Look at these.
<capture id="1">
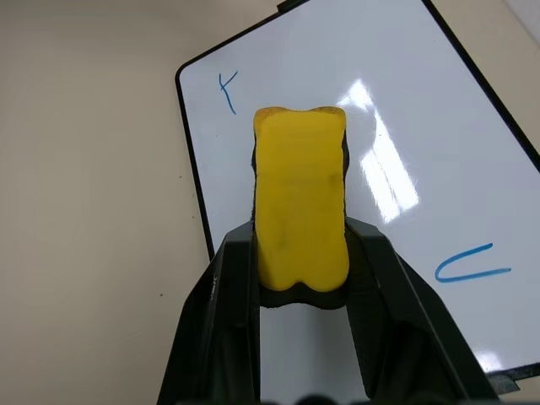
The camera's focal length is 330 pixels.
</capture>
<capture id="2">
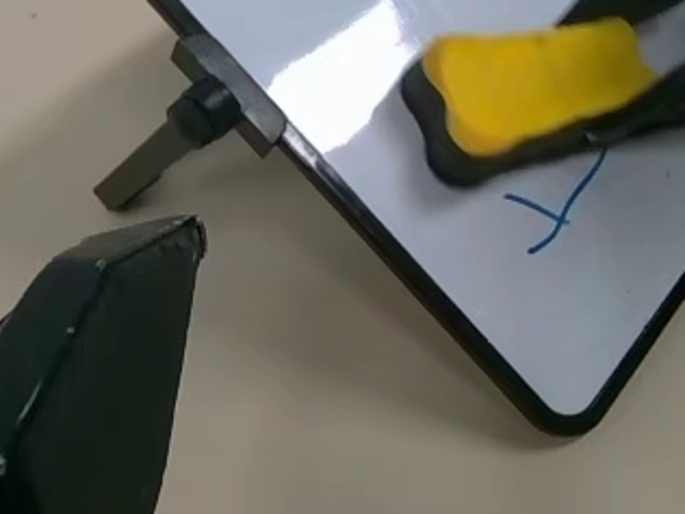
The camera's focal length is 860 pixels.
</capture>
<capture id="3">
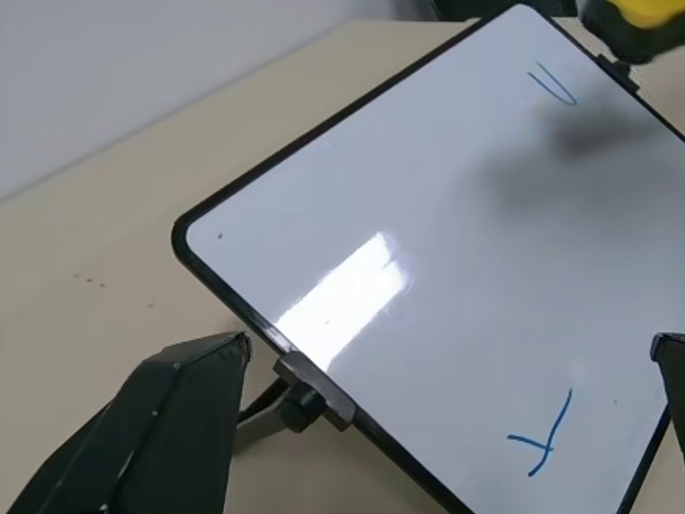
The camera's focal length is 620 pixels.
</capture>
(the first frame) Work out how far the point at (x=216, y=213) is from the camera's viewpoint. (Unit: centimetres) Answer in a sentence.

Seen from the camera, the point at (x=216, y=213) lies at a depth of 23.4 centimeters.

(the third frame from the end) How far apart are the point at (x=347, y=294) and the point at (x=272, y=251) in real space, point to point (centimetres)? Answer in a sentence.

The Euclidean distance from the point at (x=347, y=294) to the point at (x=272, y=251) measures 2.1 centimeters.

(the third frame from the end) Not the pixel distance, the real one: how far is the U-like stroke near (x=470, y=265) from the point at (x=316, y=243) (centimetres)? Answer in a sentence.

The real-world distance between the U-like stroke near (x=470, y=265) and the point at (x=316, y=243) is approximately 13.4 centimeters.

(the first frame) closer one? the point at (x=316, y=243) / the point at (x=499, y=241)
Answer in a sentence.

Comparing the point at (x=316, y=243) with the point at (x=499, y=241), the nearer to the camera is the point at (x=316, y=243).

